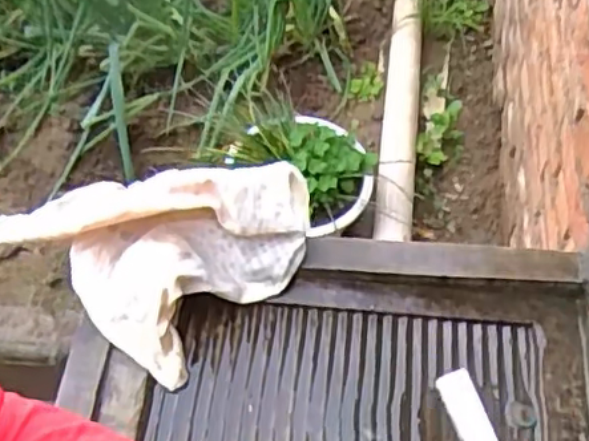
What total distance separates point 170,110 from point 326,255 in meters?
1.006

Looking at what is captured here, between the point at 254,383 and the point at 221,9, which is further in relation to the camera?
the point at 221,9

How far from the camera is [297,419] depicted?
69.9cm

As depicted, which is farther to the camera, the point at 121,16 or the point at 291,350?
the point at 121,16

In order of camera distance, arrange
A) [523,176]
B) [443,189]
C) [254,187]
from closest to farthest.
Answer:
[254,187], [523,176], [443,189]

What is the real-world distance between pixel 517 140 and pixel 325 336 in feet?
2.881

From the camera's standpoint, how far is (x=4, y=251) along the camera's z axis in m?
1.619

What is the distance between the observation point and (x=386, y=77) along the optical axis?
5.869 feet

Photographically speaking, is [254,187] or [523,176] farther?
[523,176]

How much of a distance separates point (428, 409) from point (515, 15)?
1.177 meters

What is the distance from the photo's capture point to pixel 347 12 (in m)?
1.966

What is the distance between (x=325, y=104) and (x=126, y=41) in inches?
19.02

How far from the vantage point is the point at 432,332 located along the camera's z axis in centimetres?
74.1

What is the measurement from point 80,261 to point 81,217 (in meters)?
0.042

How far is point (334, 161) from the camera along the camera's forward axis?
53.54 inches

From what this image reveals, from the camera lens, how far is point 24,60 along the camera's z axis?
177.8cm

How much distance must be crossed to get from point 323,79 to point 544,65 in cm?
68.5

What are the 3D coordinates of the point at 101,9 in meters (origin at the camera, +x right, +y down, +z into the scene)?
(-0.432, -0.474, 1.735)

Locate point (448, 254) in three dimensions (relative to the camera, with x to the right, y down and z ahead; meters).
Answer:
(0.152, 0.033, 0.738)

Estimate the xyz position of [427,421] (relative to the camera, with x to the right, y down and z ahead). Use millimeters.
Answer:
(122, 185, 689)

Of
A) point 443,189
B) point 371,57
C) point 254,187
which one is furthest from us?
point 371,57

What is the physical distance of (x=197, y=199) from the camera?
0.697 metres

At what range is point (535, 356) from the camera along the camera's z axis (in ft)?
2.373
